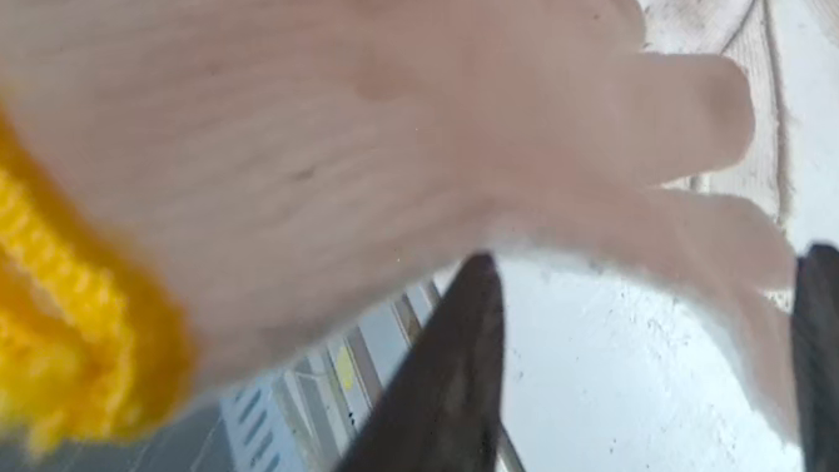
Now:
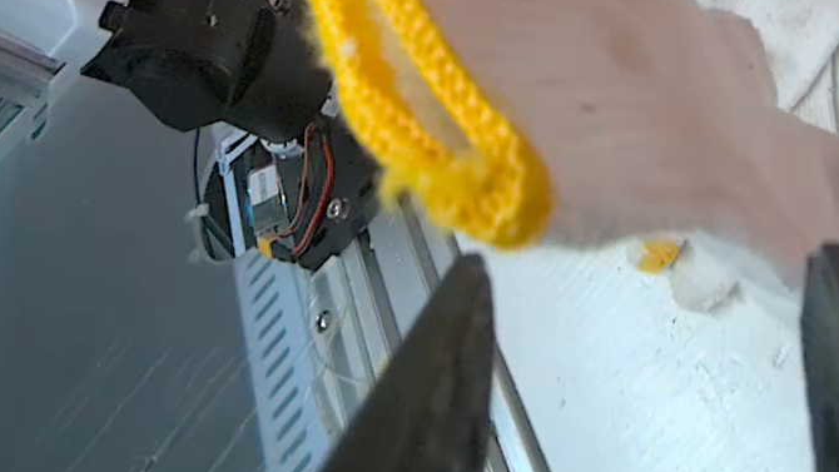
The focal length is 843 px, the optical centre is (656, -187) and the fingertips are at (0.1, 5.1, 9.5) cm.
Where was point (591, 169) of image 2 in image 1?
[290, 259]
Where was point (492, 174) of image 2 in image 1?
[94, 356]
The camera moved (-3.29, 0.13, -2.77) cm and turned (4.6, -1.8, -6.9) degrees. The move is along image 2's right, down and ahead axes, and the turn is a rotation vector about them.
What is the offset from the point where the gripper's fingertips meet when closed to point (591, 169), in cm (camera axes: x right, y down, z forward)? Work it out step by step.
Match in image 1: (290, 259)
Lens distortion: small
Without the rotation = (290, 259) rotated by (-4.6, 1.8, 6.9) degrees = (249, 294)
Shift in x = 249 − 591 = -342 px
Pixels from centre = 249 − 656 = -407 px
Depth = (focal length × move right − pixels from centre × move ahead) ÷ shift = (843 × (-3.29) − (-407) × (-2.77)) ÷ (-342) = (-2773.47 − 1127.39) ÷ (-342) = -3900.86 ÷ (-342) = 11.4 cm
Right of the camera ≈ -0.9 cm
Down from the camera ≈ 4.5 cm
Offset = (right, down, depth) − fingertips = (-0.9, 4.5, 11.4) − (0.1, 5.1, 9.5) = (-1.0, -0.6, 1.9) cm
Between the fingers? no
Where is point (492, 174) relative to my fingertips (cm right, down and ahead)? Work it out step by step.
Match in image 1: (94, 356)
Lens distortion: small
Without the rotation = (94, 356) rotated by (-4.6, 1.8, 6.9) degrees = (36, 369)
Shift in x = 36 − 492 = -456 px
Pixels from centre = 36 − 656 = -620 px
Depth = (focal length × move right − pixels from centre × move ahead) ÷ shift = (843 × (-3.29) − (-620) × (-2.77)) ÷ (-456) = (-2773.47 − 1717.4) ÷ (-456) = -4490.87 ÷ (-456) = 9.8 cm
Right of the camera ≈ -1.9 cm
Down from the camera ≈ 3.9 cm
Offset = (right, down, depth) − fingertips = (-1.9, 3.9, 9.8) − (0.1, 5.1, 9.5) = (-2.0, -1.2, 0.3) cm
Between the fingers? maybe
